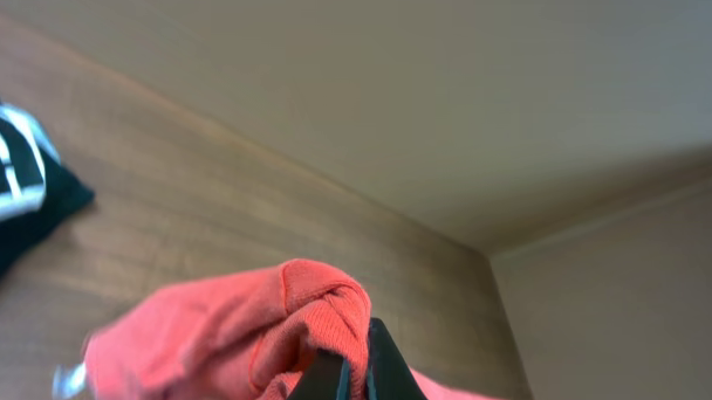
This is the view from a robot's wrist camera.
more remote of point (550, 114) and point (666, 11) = point (550, 114)
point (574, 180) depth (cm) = 86.4
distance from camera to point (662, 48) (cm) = 60.4
